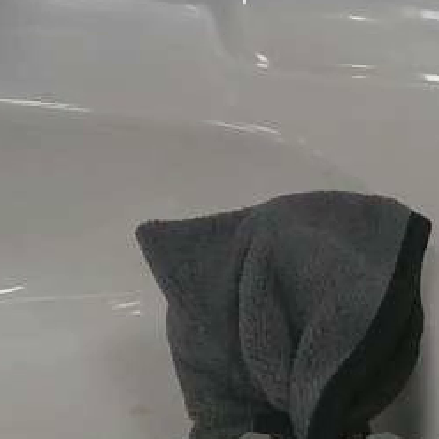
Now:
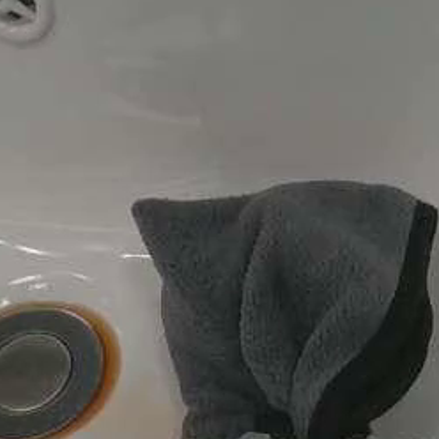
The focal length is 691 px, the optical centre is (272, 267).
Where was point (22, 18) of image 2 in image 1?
out of view
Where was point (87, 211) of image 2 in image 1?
out of view
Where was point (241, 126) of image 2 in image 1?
[2, 228]
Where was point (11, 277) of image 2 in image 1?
out of view
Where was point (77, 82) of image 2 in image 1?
out of view
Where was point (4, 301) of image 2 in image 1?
out of view
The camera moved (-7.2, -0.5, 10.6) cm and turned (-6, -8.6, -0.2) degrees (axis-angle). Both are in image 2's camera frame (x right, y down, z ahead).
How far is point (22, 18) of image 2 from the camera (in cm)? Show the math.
Same point in image 1: out of view, so can't triangulate
Depth by eye ≈ 23.3 cm
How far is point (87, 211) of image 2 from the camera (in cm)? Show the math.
Same point in image 1: out of view, so can't triangulate
Depth by eye ≈ 28.2 cm
